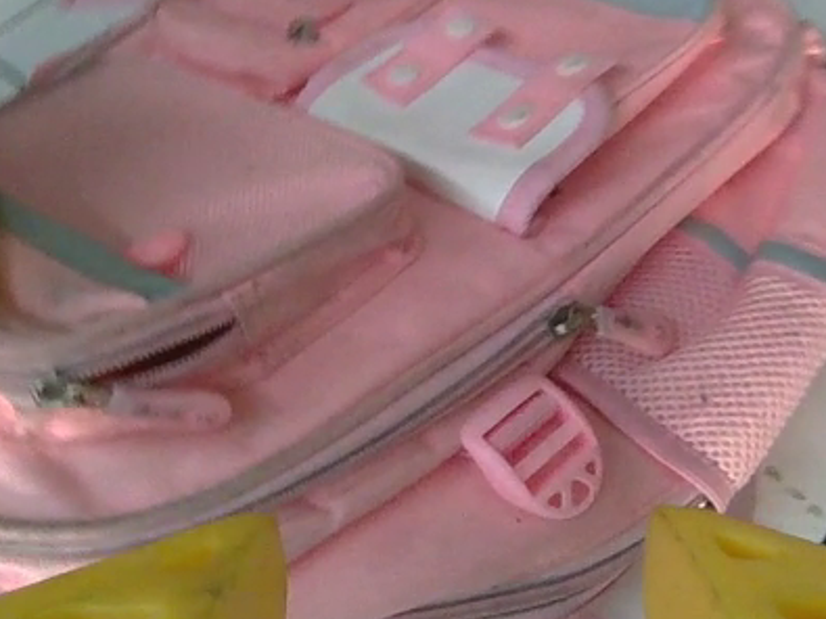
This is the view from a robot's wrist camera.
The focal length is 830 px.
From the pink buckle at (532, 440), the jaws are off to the left as seen in the photo.
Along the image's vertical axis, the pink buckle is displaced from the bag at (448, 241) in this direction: down.
